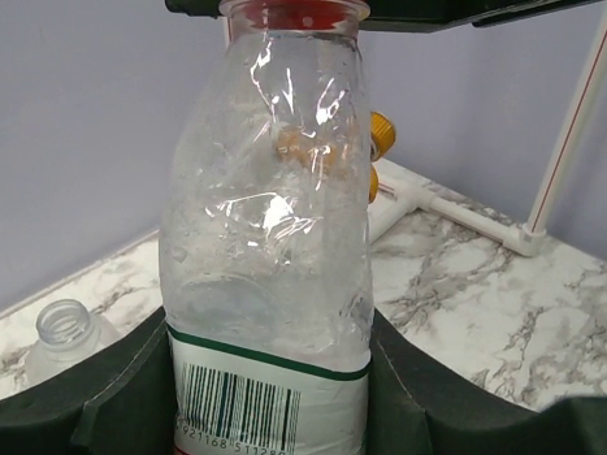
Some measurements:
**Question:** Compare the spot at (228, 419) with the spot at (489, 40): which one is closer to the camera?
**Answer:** the spot at (228, 419)

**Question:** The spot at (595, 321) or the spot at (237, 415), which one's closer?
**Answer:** the spot at (237, 415)

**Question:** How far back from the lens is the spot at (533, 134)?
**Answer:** about 80.4 cm

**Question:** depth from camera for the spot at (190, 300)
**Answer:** about 10.1 cm

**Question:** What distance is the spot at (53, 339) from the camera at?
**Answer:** about 36.9 cm

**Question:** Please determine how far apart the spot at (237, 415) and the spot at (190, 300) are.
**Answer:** about 2.4 cm

